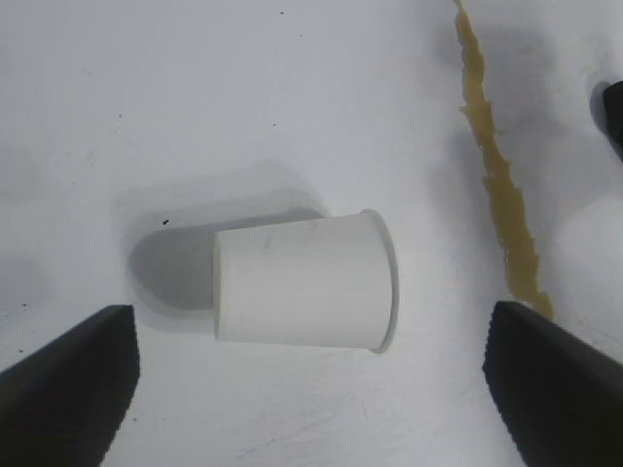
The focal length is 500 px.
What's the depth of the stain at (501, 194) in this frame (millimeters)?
339 millimeters
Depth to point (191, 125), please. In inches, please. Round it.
10 inches
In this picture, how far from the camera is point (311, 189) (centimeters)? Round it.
28 centimeters
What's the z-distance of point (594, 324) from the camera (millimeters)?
368 millimeters
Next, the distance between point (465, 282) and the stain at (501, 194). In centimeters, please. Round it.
7 centimeters
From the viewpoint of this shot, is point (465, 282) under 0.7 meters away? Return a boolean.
true
